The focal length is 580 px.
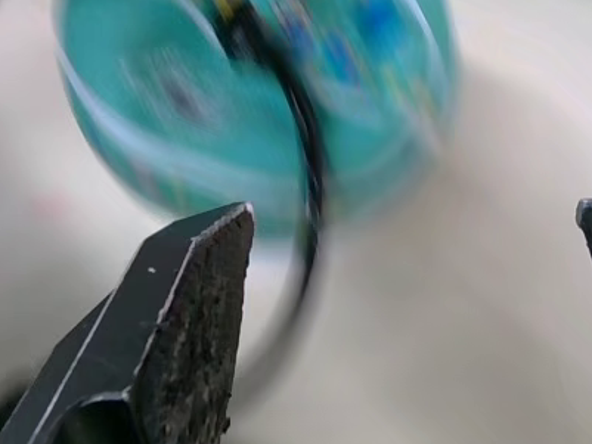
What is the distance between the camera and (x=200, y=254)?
0.250ft

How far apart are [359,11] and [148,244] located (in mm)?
173

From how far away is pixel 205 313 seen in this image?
78mm

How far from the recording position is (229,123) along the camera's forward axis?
0.776 feet

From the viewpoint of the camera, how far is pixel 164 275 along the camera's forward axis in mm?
72

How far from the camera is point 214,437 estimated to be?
0.274 ft

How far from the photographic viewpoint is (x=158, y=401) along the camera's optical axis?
0.211ft

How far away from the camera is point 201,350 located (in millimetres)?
76

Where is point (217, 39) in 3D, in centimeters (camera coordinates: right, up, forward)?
(-3.2, 7.7, 24.3)

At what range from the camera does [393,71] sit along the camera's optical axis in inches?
8.97

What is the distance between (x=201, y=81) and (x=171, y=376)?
0.198 m

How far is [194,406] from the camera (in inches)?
2.90

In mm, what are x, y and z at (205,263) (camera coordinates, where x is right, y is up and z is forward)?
(-12, -5, 78)

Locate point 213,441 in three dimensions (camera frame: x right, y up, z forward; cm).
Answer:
(-1.1, -3.0, 8.2)

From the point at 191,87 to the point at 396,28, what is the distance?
9.0 cm
